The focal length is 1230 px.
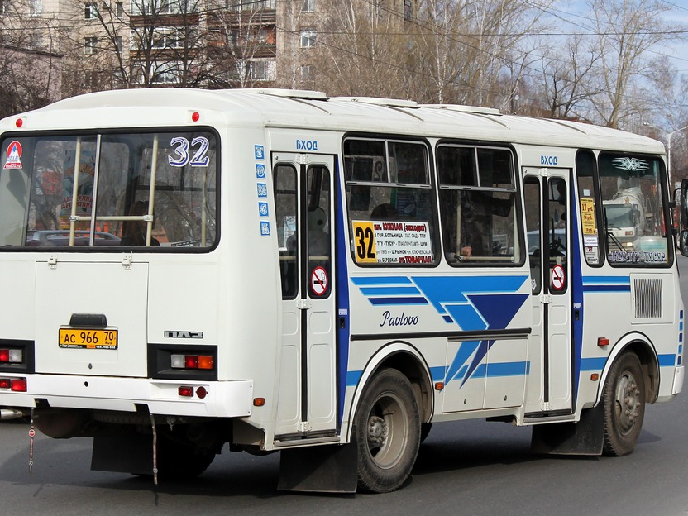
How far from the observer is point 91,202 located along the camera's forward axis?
8.48 m

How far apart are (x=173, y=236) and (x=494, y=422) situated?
6608 mm

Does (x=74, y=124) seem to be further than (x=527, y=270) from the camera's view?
No

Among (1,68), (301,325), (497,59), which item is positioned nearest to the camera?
(301,325)

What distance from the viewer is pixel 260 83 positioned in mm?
43748

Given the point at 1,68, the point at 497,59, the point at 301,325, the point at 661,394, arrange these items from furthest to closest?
the point at 497,59 → the point at 1,68 → the point at 661,394 → the point at 301,325

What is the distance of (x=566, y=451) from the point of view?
36.9 ft

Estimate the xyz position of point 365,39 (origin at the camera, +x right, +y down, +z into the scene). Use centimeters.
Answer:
(81, -841, 4714)

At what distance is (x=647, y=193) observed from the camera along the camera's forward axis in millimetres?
12056

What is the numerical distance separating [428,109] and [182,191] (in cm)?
293

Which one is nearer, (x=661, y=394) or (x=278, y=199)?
(x=278, y=199)

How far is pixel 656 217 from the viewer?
12100 mm

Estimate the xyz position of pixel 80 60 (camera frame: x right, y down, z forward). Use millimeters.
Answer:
(-7980, -5976, 37026)

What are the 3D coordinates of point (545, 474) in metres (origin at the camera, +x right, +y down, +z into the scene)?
(1.70, 1.82, 10.40)

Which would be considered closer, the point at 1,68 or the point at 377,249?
the point at 377,249

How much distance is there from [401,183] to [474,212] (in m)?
0.91

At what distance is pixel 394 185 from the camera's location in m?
9.23

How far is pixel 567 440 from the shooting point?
11.3 meters

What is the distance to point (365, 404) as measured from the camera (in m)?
8.84

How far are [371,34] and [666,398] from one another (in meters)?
36.5

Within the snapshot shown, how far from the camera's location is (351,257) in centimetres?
879

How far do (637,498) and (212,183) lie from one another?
4058mm

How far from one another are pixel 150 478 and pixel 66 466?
96 centimetres
